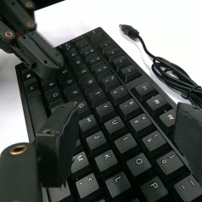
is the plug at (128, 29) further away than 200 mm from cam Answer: Yes
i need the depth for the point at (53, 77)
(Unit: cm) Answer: That's 17.0 cm.
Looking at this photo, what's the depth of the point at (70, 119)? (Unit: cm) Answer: About 8.2 cm from the camera.
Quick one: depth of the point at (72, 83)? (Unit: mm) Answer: Approximately 197 mm.
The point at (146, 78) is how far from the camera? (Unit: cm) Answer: Estimated at 18.0 cm.
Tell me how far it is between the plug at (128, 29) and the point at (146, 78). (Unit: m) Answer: approx 0.111 m
